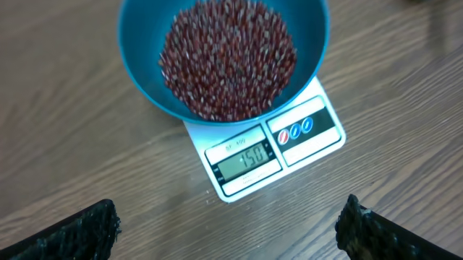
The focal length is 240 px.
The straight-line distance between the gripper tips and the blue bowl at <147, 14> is 20 centimetres.
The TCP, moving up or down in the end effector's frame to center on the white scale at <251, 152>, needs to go 6 centimetres down.
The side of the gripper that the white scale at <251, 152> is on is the right.
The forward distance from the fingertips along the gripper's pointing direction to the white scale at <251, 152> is 15 centimetres.
